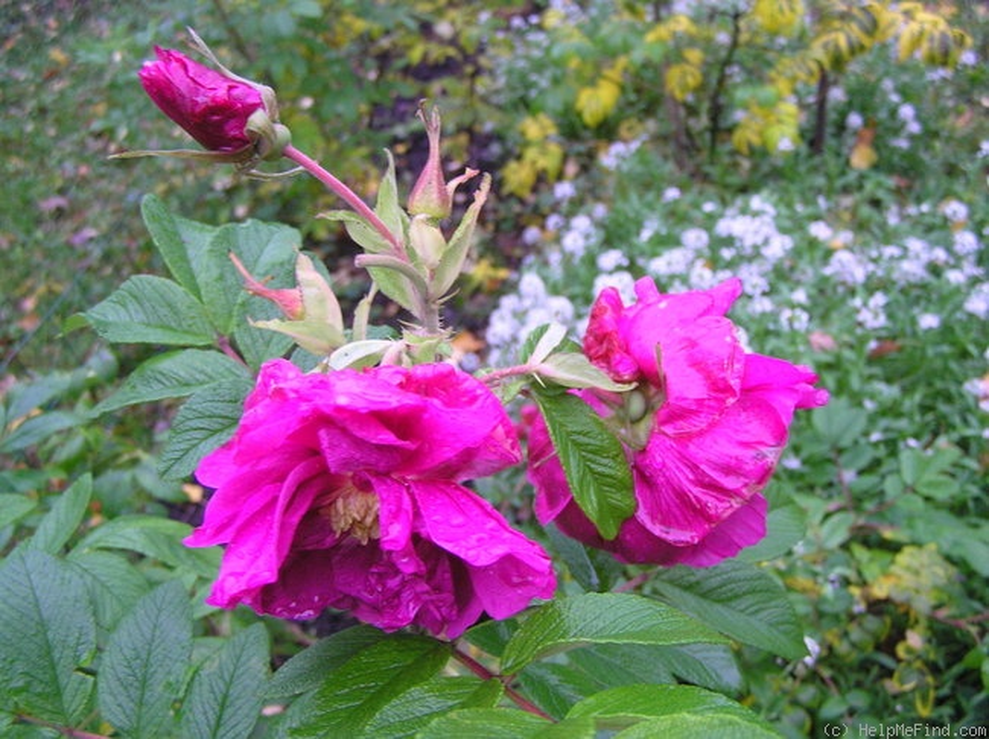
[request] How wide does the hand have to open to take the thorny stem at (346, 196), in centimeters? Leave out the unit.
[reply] 0.3
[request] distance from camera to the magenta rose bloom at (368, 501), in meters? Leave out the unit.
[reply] 0.292
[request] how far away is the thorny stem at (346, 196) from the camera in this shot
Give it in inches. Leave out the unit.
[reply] 12.1
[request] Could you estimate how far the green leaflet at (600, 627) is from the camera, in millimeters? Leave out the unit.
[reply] 278
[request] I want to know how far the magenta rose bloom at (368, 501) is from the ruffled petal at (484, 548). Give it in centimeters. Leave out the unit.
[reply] 3.2
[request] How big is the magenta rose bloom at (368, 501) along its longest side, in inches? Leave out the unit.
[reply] 2.9
